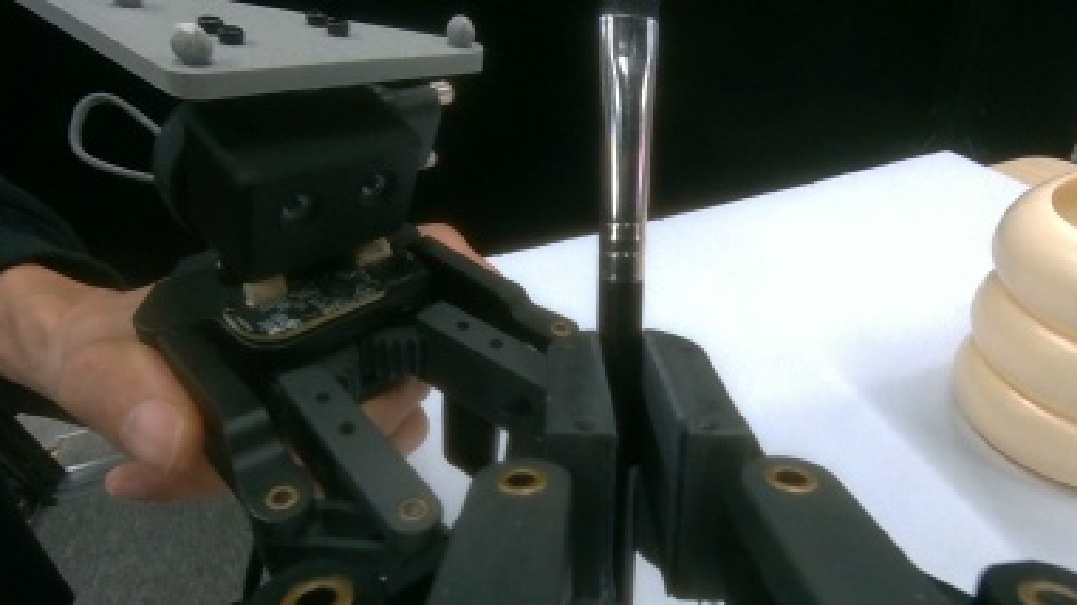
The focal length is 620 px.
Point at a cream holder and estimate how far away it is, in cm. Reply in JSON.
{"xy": [1058, 357], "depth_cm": 22.0}
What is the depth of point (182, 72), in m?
0.108
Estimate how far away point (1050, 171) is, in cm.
49.7
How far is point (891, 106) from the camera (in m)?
1.052
